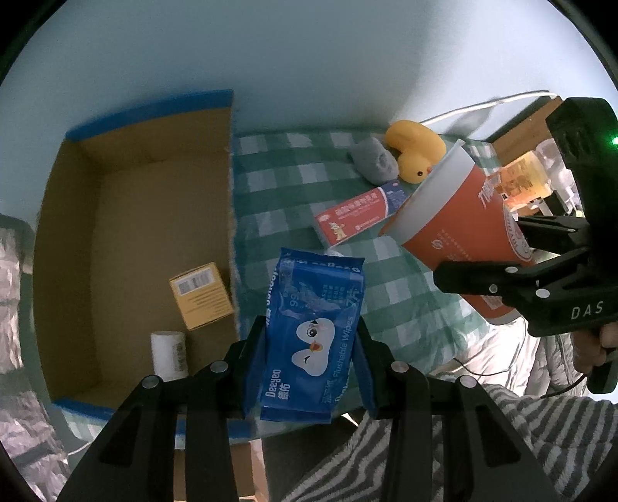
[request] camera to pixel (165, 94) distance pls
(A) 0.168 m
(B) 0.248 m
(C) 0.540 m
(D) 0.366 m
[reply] A
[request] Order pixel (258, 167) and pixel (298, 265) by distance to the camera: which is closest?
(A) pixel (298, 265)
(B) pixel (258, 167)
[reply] A
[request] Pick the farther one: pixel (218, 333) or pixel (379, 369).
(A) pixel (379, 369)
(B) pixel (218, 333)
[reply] B
